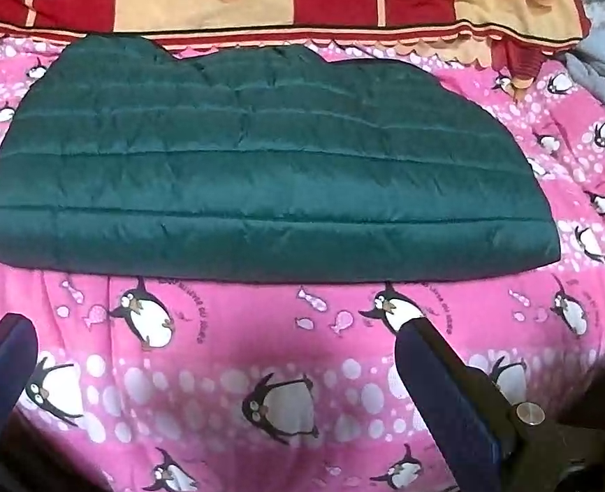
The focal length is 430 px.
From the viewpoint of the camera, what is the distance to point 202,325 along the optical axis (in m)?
0.293

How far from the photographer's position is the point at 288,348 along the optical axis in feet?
0.977

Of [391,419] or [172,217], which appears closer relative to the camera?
[172,217]

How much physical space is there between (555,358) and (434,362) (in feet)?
1.056

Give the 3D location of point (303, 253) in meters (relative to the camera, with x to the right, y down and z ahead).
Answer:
(0.001, 0.005, 0.280)

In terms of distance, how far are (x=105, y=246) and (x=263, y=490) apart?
22.6 centimetres

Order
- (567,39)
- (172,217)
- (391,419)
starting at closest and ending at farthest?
1. (172,217)
2. (391,419)
3. (567,39)

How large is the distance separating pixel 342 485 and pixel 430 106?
342 mm

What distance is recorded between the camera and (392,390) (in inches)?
11.91

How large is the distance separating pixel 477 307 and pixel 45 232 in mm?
336

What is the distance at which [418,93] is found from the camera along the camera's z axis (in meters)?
0.410

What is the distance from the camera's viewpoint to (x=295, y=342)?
0.301m

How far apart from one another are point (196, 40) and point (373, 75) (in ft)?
0.980

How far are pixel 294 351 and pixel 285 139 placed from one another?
0.147m

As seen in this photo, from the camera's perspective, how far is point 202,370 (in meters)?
0.282

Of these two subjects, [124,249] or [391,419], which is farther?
[391,419]

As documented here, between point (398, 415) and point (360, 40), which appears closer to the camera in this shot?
point (398, 415)

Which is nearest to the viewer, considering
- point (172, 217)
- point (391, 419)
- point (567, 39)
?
point (172, 217)

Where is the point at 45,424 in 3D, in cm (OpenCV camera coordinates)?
(-17.7, 13.6, 25.2)

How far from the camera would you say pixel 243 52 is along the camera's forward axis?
15.46 inches

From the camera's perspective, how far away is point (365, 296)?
32.6 cm

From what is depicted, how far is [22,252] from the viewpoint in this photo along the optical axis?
25.5cm

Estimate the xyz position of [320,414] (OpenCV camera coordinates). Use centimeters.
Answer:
(1.6, 11.9, 29.1)
